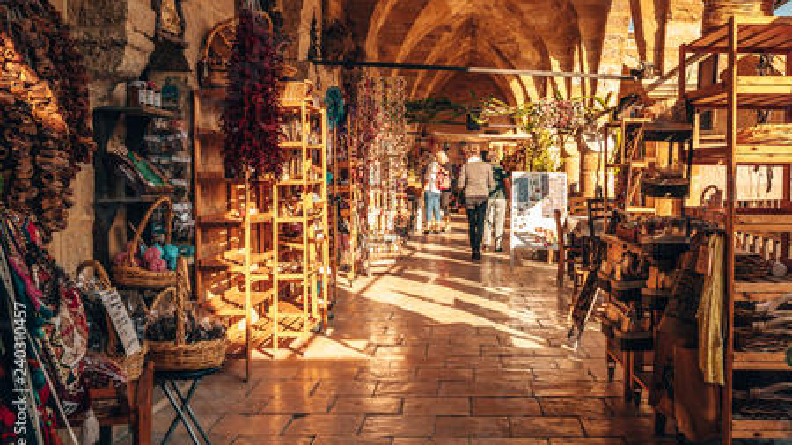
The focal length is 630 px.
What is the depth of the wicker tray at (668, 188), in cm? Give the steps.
Edges: (641, 187), (689, 187)
Actual size ≈ 27.4 cm
Size in the image = 689 - 641 = 48 px
Depth = focal length × actual size / size in the image = 630 × 27.4 / 48 = 359.6 cm
